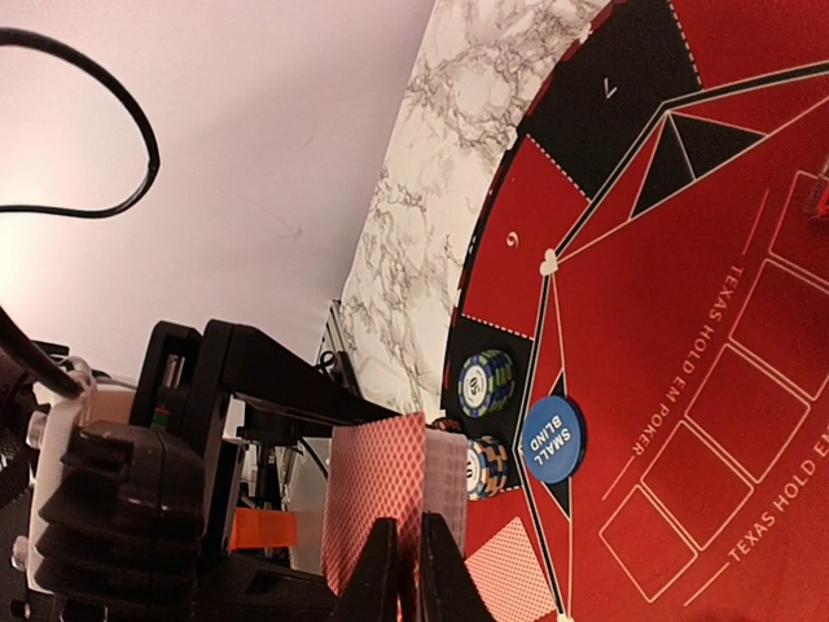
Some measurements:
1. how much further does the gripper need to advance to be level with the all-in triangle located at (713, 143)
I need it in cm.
About 11.0 cm, forward only.
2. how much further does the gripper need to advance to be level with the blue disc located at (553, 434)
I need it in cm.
About 11.0 cm, forward only.
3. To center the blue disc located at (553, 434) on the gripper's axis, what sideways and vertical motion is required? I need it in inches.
The alignment correction needed for the blue disc located at (553, 434) in the end effector's frame is 3.1 in to the right and 2.8 in down.
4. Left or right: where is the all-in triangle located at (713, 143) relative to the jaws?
I'd say right.
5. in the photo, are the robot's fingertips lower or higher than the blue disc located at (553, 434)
In the photo, the robot's fingertips appear lower than the blue disc located at (553, 434).
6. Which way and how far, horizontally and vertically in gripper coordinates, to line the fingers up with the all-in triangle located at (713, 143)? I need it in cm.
It's 13.6 cm to the right and 8.5 cm up in the gripper's frame.
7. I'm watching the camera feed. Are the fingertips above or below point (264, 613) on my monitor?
In the 2D image, the fingertips are above point (264, 613).
